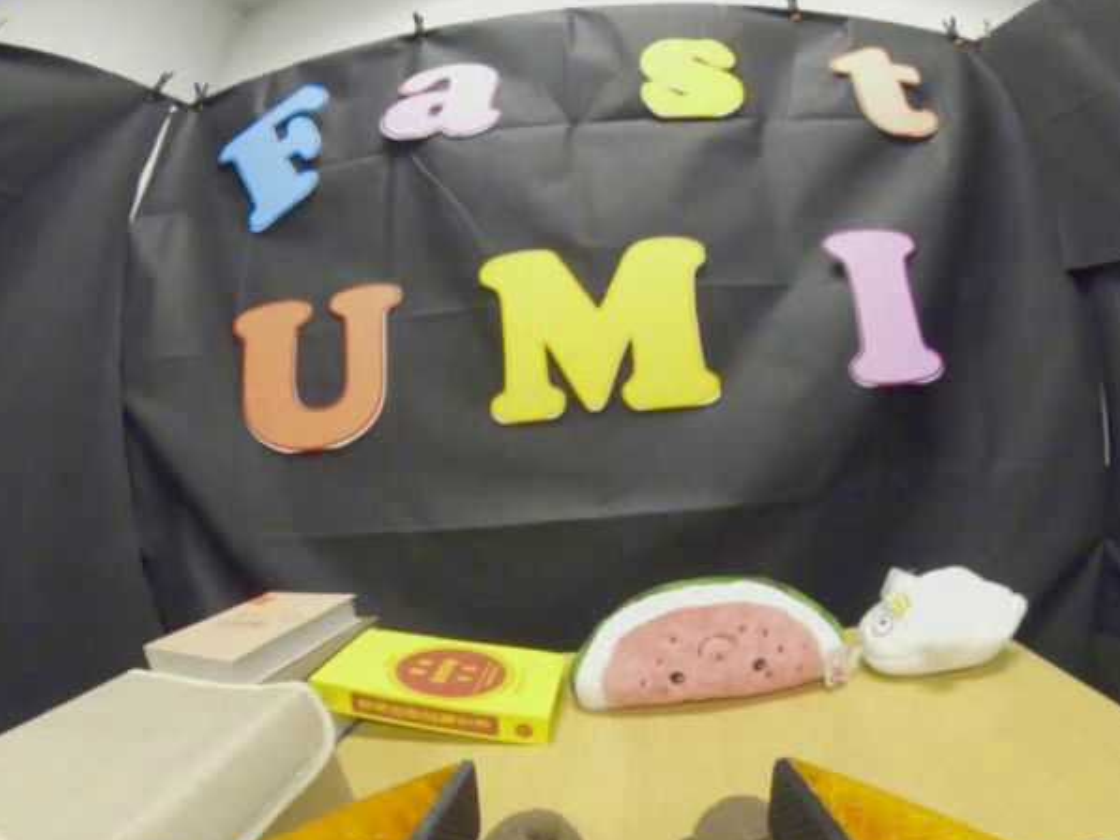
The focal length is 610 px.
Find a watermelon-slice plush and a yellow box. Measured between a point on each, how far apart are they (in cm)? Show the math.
Watermelon-slice plush: pixel (706, 642), depth ≈ 60.3 cm
Yellow box: pixel (447, 685), depth ≈ 57.5 cm
Offset in the image plane ≈ 27.1 cm
Depth offset = 60.3 - 57.5 = 2.8 cm
Distance = √(offset in the image plane² + depth offset²) = √(27.1² + 2.8²) = 27.2 cm
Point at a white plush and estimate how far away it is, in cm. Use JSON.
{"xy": [937, 619], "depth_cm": 59.9}
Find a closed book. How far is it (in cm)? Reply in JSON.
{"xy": [254, 634], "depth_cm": 57.8}
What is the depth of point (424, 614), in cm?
92.6
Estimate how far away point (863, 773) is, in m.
0.43
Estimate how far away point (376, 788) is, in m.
0.45
